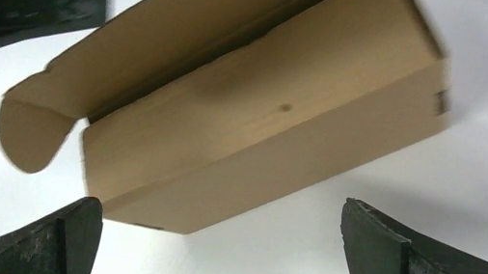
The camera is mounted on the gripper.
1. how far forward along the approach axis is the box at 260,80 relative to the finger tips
around 68 millimeters
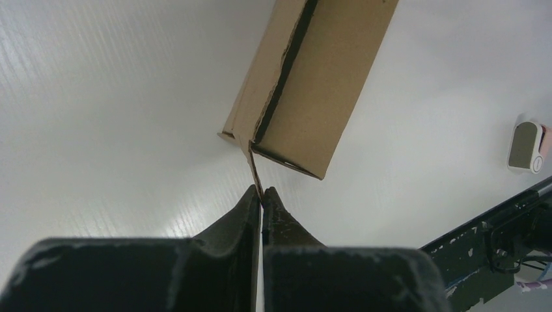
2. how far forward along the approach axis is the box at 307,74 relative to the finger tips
around 46 millimeters
